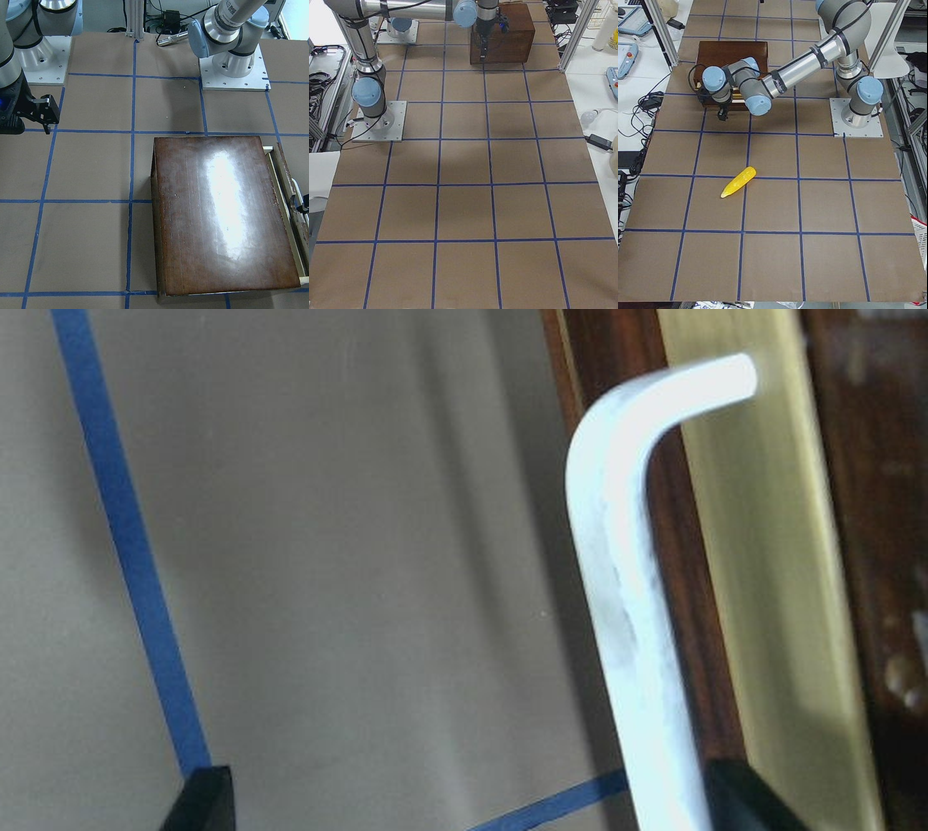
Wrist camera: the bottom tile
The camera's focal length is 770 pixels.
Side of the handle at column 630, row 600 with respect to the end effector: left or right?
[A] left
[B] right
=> B
